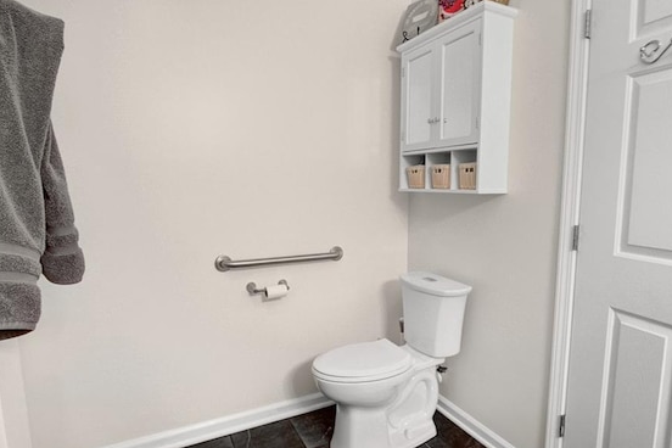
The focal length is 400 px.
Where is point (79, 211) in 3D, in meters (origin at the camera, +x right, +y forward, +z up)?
(-0.99, 1.61, 0.05)

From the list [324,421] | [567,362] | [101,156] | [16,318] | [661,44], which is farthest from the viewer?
[324,421]

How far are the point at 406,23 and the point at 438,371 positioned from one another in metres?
1.73

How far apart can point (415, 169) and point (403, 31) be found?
2.36 ft

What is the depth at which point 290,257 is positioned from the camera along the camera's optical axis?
1.94 metres

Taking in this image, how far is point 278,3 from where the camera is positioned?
1.84 metres

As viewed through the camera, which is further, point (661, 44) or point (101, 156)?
point (101, 156)

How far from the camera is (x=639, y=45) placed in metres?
1.11

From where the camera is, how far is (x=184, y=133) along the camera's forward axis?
173 centimetres

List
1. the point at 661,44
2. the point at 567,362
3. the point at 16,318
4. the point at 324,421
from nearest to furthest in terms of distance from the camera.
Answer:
the point at 16,318
the point at 661,44
the point at 567,362
the point at 324,421

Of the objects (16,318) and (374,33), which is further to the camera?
(374,33)

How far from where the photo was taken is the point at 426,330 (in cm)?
181

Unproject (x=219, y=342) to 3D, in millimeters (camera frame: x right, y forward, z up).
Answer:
(-541, 1887, -557)

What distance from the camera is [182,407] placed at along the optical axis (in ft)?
6.06

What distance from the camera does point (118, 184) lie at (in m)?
1.65

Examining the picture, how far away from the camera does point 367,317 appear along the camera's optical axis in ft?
7.22

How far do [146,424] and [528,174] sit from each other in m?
1.93

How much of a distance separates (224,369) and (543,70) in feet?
6.09

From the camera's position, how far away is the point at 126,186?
1.66 m

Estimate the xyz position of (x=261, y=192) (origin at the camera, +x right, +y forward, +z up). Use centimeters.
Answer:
(-35, 189, 14)

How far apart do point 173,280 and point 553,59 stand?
174cm

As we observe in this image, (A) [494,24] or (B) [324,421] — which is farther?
(B) [324,421]

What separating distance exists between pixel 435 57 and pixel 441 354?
4.34ft
